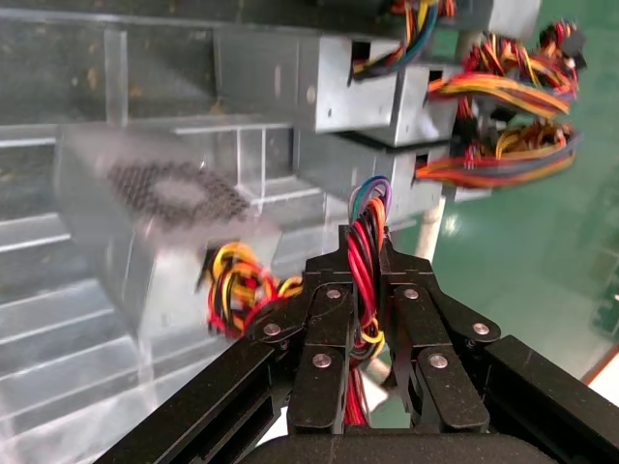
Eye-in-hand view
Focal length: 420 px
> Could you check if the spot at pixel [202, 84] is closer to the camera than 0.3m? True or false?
False
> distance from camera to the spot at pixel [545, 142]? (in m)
From the lens, the spot at pixel [545, 142] is about 0.381m away.
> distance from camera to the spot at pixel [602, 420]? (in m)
The distance between the lens and the spot at pixel [602, 420] is 0.073m.
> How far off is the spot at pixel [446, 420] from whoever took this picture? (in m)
From the viewpoint of this photo, the spot at pixel [446, 420] is 0.074m away.
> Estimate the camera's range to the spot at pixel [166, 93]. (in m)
Looking through the camera, the spot at pixel [166, 93] is about 0.375m away.
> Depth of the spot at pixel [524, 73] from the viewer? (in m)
The spot at pixel [524, 73] lies at roughly 0.368m from the camera.
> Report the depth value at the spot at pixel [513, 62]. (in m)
The depth of the spot at pixel [513, 62] is 0.367m.
